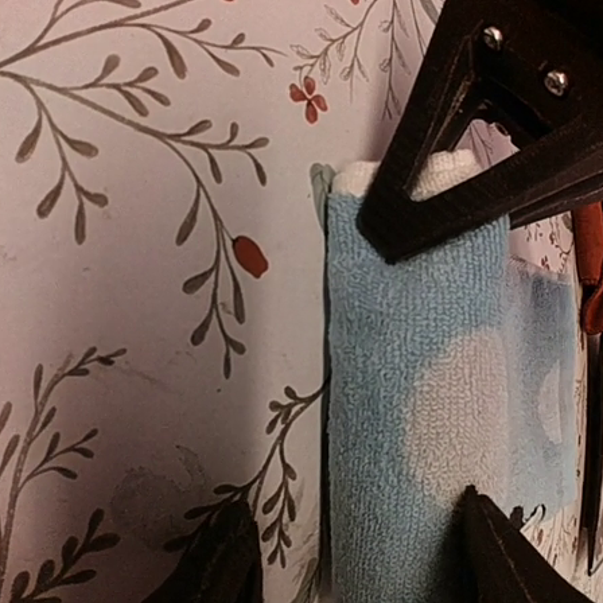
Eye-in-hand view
Distance of the towel at (x=454, y=341) from the gripper fingertips?
around 48 mm

